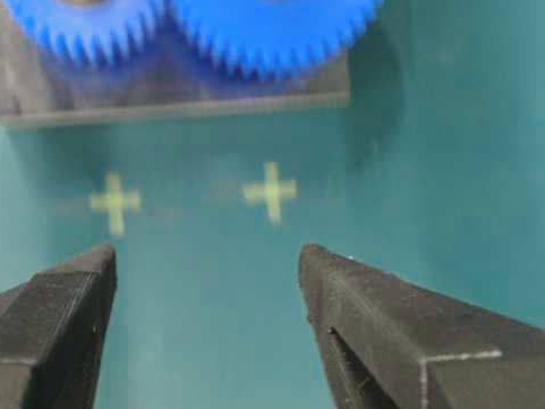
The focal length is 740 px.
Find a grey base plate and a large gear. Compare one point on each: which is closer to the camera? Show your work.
Grey base plate: pixel (40, 92), depth ≈ 30.1 cm
Large gear: pixel (254, 31), depth ≈ 26.6 cm
Compare the depths: 26.6 < 30.1
Answer: large gear
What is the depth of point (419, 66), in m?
0.334
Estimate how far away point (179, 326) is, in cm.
33.2
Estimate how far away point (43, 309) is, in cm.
11.0
